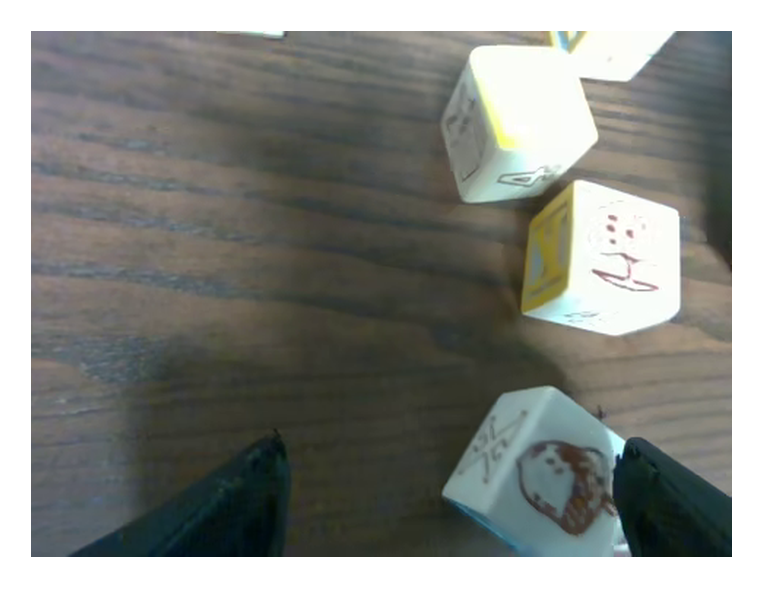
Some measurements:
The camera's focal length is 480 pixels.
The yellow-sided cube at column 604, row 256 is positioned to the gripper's right.
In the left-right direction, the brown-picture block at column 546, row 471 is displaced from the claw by 20 mm right.
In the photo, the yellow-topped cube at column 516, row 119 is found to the right of the gripper.
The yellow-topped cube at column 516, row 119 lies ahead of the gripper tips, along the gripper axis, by 59 mm.
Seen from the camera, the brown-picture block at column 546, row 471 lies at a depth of 99 mm.
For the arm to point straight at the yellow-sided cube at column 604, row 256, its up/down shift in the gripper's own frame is 29 mm up.
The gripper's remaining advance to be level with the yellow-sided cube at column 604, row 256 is 40 mm.
